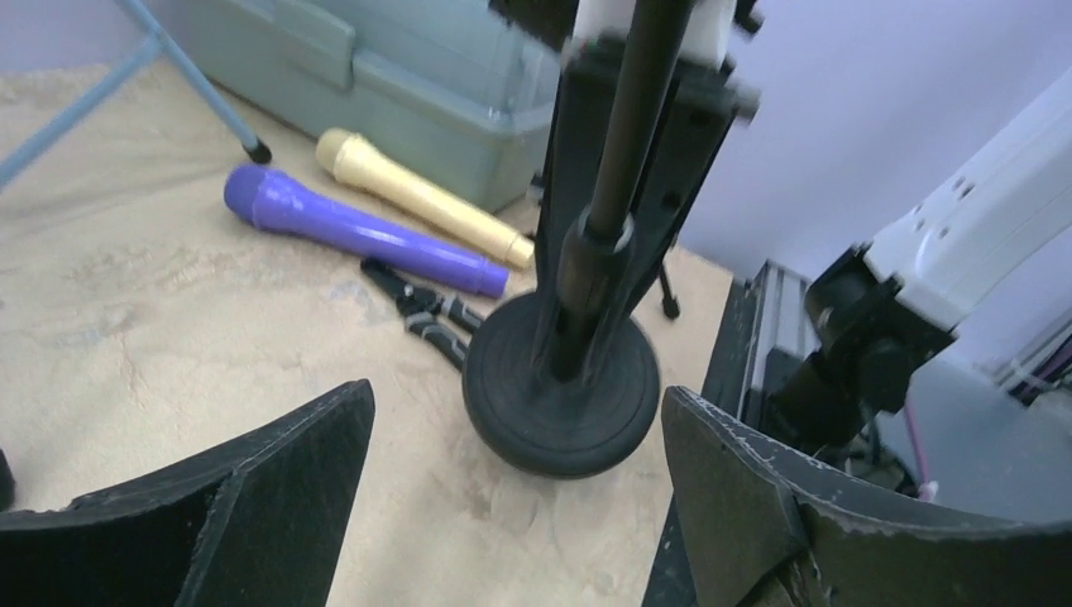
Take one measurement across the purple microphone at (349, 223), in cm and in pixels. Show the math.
True span ~ 23.0 cm
Edges: (225, 186), (507, 271)
Apparent span = sqrt((507 - 225)**2 + (271 - 186)**2) = 295 px
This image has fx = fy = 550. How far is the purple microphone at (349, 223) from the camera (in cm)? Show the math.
Depth = focal length * true span / apparent span = 550 * 23.0 / 295 = 42.9 cm
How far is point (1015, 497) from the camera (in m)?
0.462
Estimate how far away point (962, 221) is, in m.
0.321
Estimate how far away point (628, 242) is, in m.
0.173
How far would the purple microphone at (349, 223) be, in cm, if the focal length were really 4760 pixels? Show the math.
Depth = focal length * true span / apparent span = 4760 * 23.0 / 295 = 371.1 cm
